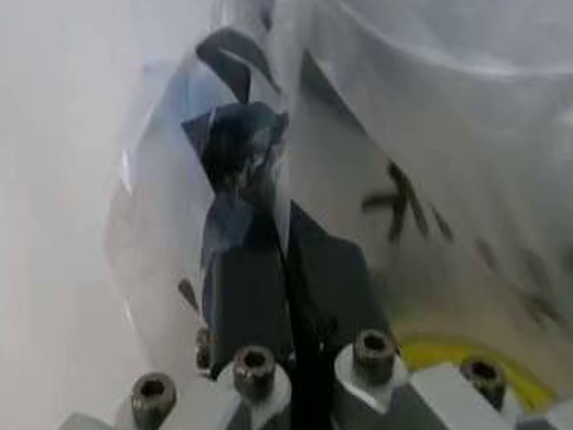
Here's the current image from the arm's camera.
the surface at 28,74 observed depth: 339 millimetres
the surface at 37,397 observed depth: 517 millimetres
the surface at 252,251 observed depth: 122 millimetres
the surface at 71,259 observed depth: 397 millimetres
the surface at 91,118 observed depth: 328 millimetres
